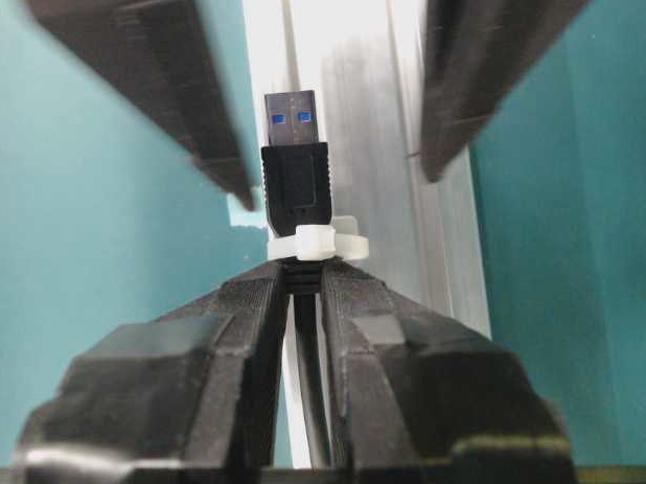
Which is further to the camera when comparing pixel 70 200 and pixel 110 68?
pixel 70 200

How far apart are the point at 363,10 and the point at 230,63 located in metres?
0.046

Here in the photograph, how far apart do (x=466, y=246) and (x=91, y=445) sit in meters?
0.158

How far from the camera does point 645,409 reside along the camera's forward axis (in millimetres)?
218

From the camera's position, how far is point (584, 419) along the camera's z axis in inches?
8.55

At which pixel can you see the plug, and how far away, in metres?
(294, 190), 0.152 metres

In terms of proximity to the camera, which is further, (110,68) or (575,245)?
(575,245)

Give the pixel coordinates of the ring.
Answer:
(320, 244)

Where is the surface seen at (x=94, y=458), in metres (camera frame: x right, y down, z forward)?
(-0.020, 0.019, 0.060)

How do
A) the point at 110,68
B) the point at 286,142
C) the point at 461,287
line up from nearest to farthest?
1. the point at 110,68
2. the point at 286,142
3. the point at 461,287

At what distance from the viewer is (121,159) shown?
0.722 feet

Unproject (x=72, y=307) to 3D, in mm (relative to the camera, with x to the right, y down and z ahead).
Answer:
(-80, 21, 217)

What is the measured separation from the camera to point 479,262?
0.670 feet

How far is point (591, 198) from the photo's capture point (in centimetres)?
22.2

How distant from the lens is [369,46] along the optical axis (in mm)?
211

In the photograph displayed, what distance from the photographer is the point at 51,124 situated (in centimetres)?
22.1

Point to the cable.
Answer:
(310, 408)

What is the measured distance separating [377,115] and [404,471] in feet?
0.525

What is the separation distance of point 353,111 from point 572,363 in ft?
0.349

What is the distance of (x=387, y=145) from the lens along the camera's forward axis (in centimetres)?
20.8
